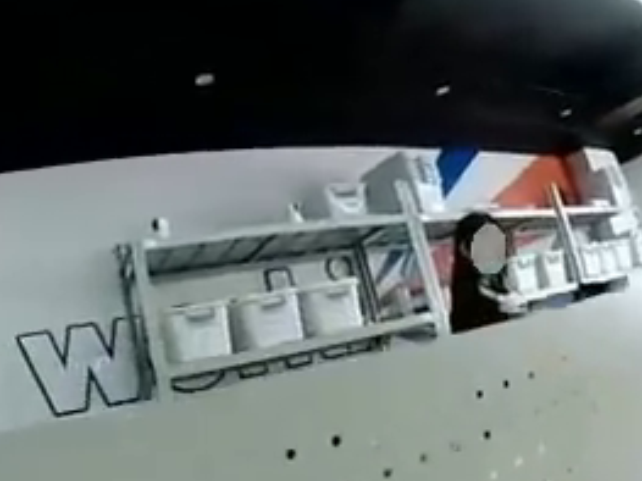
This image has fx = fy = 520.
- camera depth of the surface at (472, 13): 2.826 metres
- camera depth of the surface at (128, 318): 2.625 metres
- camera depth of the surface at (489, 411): 0.295 metres
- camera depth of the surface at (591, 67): 3.689 metres
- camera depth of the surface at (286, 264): 3.109 metres
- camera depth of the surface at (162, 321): 2.099 metres
